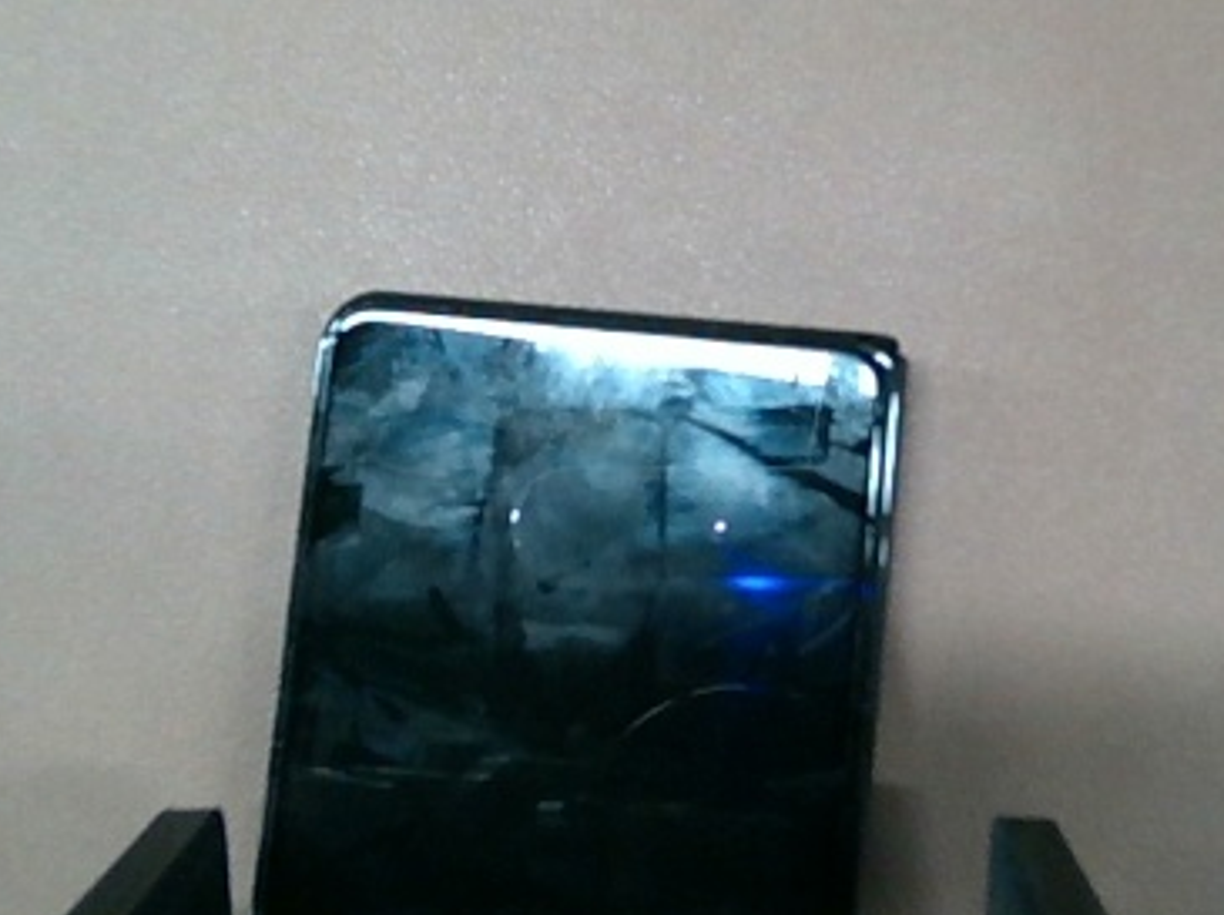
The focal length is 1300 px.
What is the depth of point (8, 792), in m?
0.17
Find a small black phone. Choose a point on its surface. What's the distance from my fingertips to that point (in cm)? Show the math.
Where the fingertips would meet: pixel (620, 849), depth ≈ 16.4 cm
Small black phone: pixel (568, 792), depth ≈ 15.4 cm
Forward = object depth - fingertip depth = 15.4 - 16.4 = -1.0 cm
Right of the fingertips ≈ -0.6 cm
Down from the fingertips ≈ -1.0 cm
Distance = sqrt(forward^2 + right^2 + down^2) = sqrt((-1.0)^2 + (-0.6)^2 + (-1.0)^2) = 1.5 cm
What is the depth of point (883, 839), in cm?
16.1
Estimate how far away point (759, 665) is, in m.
0.15
